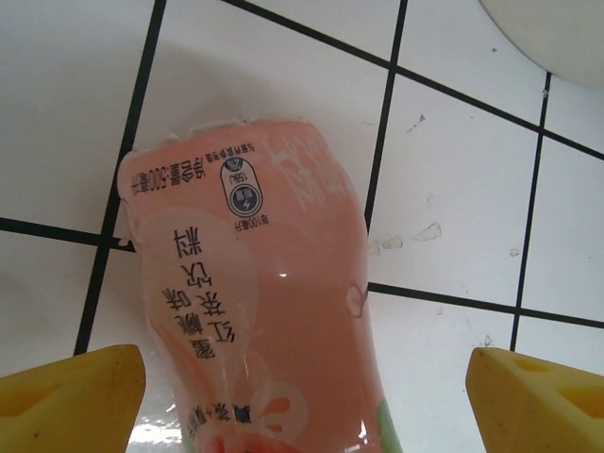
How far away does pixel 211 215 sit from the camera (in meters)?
0.077

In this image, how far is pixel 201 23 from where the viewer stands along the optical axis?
0.139 meters

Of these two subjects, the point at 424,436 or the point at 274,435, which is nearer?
the point at 274,435

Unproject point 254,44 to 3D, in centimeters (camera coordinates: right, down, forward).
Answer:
(-1.8, -7.2, 14.6)

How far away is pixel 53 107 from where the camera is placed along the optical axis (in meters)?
0.122

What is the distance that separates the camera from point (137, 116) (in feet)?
0.430

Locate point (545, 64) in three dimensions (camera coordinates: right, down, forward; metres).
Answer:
(0.135, -0.091, 0.204)

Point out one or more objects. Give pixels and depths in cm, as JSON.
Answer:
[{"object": "pink-labelled bottle", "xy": [256, 312], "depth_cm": 8.3}]

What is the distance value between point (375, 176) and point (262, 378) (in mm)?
106

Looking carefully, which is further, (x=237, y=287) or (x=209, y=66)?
(x=209, y=66)

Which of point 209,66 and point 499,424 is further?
point 209,66

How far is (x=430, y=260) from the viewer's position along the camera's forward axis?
17.6 centimetres

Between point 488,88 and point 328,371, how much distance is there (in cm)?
17.1

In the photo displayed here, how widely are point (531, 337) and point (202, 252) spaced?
0.648ft

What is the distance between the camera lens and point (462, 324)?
0.600ft

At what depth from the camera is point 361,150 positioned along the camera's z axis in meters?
0.163

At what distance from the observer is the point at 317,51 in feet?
0.512

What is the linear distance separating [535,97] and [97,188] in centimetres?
22.0
